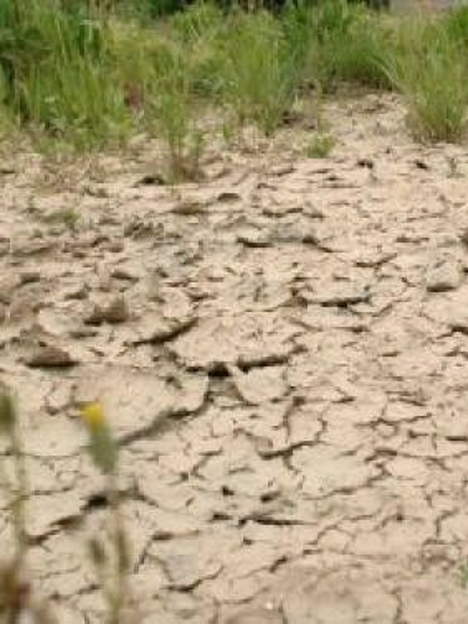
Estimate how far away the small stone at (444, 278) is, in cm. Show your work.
Opposite edges: (425, 276), (463, 276)
Actual size ≈ 8.7 cm
Size in pixels = 463 − 425 = 38 px
Focal length ≈ 940 px
Depth = focal length × actual size ÷ size in pixels = 940 × 8.7 ÷ 38 = 215.2 cm
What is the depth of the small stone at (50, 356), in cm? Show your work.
Opposite edges: (24, 361), (76, 361)
Actual size ≈ 10.2 cm
Size in pixels = 76 − 24 = 52 px
Depth = focal length × actual size ÷ size in pixels = 940 × 10.2 ÷ 52 = 184.4 cm
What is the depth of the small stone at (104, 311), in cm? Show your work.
Opposite edges: (84, 322), (129, 305)
Actual size ≈ 10.0 cm
Size in pixels = √((129 − 84)² + (322 − 305)²) = 48 px
Depth = focal length × actual size ÷ size in pixels = 940 × 10.0 ÷ 48 = 195.8 cm
